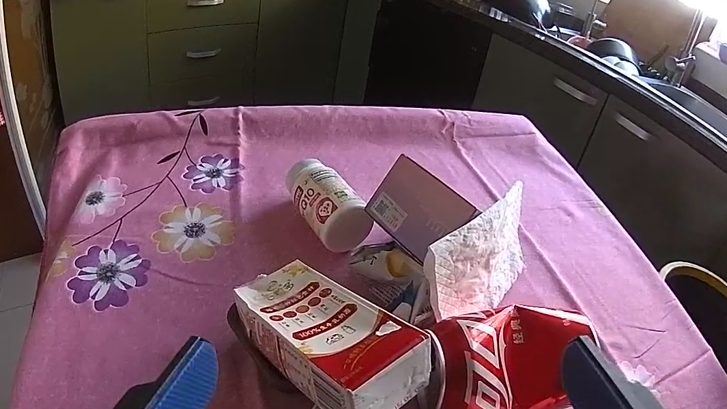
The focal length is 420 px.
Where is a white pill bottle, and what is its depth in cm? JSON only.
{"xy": [329, 205], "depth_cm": 31.9}
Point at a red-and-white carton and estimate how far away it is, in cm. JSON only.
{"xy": [355, 358], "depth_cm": 18.5}
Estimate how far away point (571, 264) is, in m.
0.383
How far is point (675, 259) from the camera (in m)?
0.753
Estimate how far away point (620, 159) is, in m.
0.831
